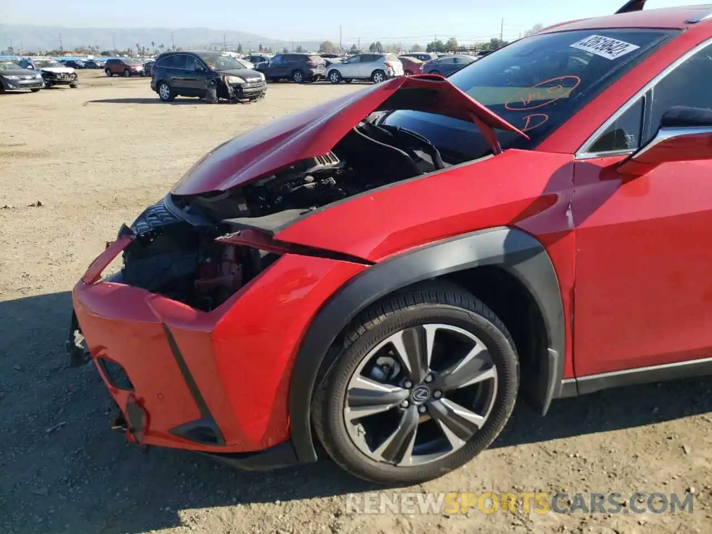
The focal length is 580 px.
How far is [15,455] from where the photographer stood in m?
2.58

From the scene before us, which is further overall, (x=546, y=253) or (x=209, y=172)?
(x=209, y=172)

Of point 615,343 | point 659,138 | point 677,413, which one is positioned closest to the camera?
point 659,138

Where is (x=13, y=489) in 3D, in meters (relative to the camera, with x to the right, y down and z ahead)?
(-1.40, 0.91, 2.37)

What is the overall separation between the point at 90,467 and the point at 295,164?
5.18ft

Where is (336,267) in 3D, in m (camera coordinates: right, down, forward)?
(-0.07, 0.00, 1.92)

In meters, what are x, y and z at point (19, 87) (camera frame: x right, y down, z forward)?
(-13.03, -6.94, 22.44)

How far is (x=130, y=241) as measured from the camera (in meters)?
2.55

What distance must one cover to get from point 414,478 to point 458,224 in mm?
1030

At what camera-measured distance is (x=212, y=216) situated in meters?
2.53

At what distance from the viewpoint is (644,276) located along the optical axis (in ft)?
7.10

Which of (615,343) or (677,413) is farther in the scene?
(677,413)

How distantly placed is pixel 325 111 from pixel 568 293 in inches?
52.6

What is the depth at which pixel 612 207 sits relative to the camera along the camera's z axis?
2.07 meters

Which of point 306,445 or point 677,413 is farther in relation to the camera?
point 677,413

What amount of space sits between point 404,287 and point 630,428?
1.39 meters

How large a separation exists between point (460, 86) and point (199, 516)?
7.91 ft

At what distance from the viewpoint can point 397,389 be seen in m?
2.13

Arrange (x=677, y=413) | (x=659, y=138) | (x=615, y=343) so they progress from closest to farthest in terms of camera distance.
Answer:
(x=659, y=138), (x=615, y=343), (x=677, y=413)

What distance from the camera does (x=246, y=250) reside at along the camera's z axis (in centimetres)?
222

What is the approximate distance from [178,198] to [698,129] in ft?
7.09

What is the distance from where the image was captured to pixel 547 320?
2.16 metres

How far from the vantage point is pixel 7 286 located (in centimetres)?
423
